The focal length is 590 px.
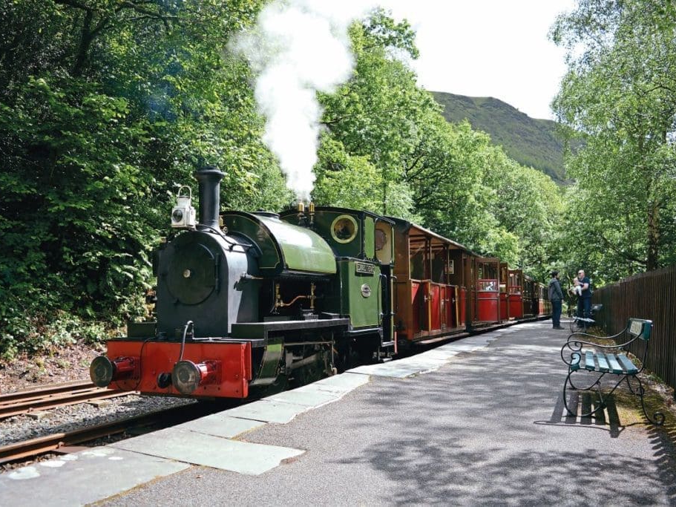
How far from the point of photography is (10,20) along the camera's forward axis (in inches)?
463

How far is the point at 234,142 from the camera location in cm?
1406

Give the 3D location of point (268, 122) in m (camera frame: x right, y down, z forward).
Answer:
(-1.29, -2.43, 10.99)

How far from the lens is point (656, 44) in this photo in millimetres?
17113

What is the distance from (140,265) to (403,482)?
993 cm

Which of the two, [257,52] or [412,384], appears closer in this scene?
[412,384]

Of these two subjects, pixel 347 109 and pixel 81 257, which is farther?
pixel 347 109

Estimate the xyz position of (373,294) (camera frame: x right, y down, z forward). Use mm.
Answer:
(572, 654, 9493)

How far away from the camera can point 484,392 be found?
7048mm

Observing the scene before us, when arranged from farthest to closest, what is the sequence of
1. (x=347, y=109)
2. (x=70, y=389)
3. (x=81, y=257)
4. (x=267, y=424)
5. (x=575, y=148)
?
(x=575, y=148) > (x=347, y=109) > (x=81, y=257) > (x=70, y=389) > (x=267, y=424)

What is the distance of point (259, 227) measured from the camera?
23.4ft

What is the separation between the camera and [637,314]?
34.6 ft

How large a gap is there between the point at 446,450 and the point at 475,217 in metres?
26.6

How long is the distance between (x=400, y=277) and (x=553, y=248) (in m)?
24.2

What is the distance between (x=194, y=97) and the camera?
1285 cm

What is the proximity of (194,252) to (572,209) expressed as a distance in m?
27.4

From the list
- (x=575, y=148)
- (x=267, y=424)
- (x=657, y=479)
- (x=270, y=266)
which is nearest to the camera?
(x=657, y=479)

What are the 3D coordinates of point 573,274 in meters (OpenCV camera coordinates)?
(16.49, 1.45, 41.19)

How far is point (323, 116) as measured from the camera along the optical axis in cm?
2348

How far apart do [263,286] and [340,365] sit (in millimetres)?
2646

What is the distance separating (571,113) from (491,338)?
41.8ft

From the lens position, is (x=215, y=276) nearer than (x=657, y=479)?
No

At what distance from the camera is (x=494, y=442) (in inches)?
191
